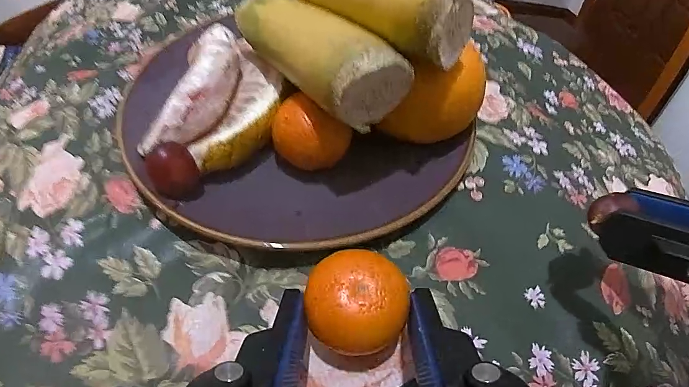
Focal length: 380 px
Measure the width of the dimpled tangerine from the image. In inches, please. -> Approx. 1.2 in
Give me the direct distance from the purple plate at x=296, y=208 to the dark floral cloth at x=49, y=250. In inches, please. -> Approx. 4.8 in
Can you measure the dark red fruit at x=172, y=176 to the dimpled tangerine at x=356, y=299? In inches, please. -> Approx. 3.6 in
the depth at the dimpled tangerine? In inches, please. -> Approx. 4.2 in
